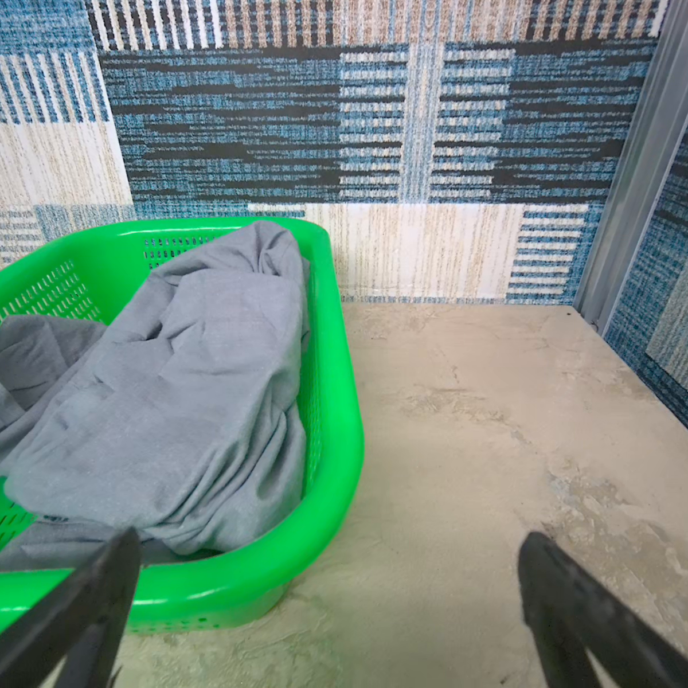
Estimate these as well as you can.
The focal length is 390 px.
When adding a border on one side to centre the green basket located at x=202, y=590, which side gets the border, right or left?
Left
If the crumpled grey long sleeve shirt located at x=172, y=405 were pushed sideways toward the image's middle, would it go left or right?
Right
